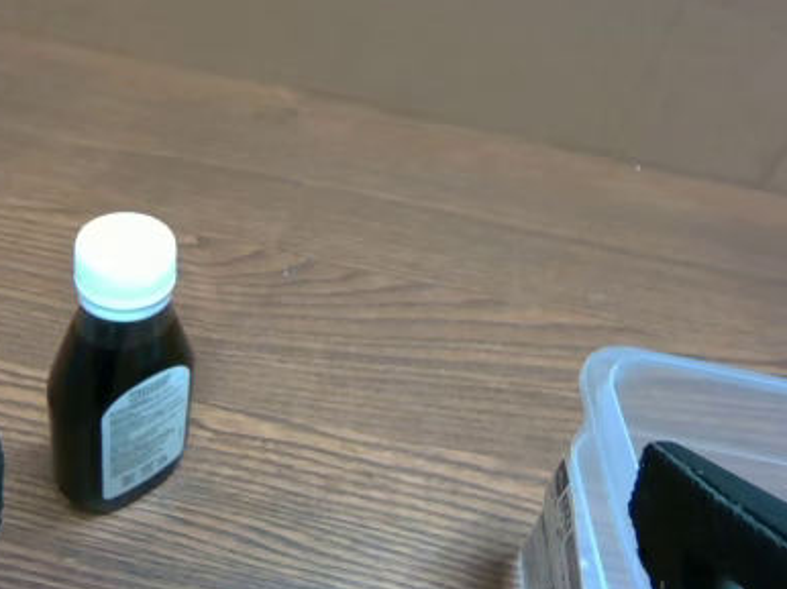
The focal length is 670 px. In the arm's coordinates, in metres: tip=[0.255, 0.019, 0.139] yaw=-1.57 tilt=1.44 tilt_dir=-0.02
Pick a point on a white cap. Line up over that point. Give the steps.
White cap: pixel (127, 259)
Where the gripper would land: below the picture
Gap right in the picture ≈ -0.048 m
Gap up in the picture ≈ 0.094 m
Picture right, in the arm's axes = (cos(yaw), sin(yaw)) = (cos(-1.57), sin(-1.57)) = (0.001, -1.000)
Picture up, in the arm's axes = (-sin(yaw), cos(yaw)) = (1.000, 0.001)
Move = gap right * picture right + gap up * picture up = -0.048 * (0.001, -1.000) + 0.094 * (1.000, 0.001) = (0.094, 0.048) m
Target = tip + move = (0.255, 0.019) + (0.094, 0.048) = (0.349, 0.067) m
Distance to move = sqrt(0.094^2 + 0.048^2) = 0.106 m
Lined up to begin with (within 0.02 m)? 0.106 >= 0.02, so no
